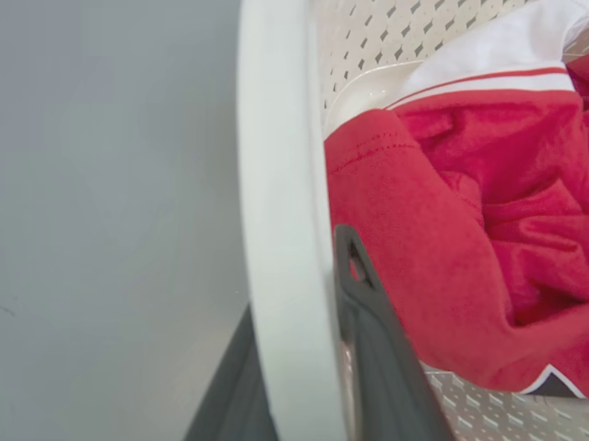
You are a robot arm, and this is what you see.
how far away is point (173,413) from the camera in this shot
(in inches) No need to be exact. 8 inches
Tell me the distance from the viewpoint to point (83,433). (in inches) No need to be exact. 7 inches
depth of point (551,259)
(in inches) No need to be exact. 6 inches
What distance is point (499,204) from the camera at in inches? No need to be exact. 6 inches
